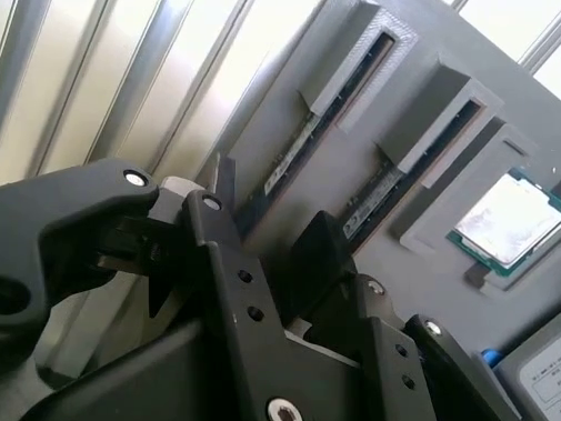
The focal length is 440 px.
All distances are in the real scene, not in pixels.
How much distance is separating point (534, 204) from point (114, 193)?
15.9cm

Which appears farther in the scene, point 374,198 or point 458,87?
point 374,198

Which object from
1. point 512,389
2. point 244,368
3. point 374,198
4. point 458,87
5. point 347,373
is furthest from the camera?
point 512,389

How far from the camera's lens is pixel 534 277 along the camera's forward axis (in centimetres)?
19.2

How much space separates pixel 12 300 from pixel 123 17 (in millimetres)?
115

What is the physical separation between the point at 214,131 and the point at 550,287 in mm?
170

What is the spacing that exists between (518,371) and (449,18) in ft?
0.54

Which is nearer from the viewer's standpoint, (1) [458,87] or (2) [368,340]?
(2) [368,340]

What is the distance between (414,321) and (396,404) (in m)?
0.04

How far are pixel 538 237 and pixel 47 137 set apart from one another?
7.78 inches

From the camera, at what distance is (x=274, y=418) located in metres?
0.06

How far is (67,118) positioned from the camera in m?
0.16

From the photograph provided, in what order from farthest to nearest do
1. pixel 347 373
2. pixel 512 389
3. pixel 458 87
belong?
pixel 512 389 > pixel 458 87 > pixel 347 373

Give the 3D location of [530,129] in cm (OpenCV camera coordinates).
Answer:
(9.3, -3.0, 16.9)

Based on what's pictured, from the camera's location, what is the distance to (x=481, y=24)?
0.516 ft

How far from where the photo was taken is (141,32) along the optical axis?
0.488 ft

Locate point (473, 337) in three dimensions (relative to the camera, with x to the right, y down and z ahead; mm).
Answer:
(96, 63, 221)

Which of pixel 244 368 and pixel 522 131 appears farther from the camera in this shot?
pixel 522 131

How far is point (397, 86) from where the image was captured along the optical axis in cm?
15.8

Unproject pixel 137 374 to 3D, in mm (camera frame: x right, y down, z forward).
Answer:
(-22, 25, 65)

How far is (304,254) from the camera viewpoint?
0.501 ft

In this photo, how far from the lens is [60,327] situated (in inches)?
8.06

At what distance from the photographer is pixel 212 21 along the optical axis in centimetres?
14.9
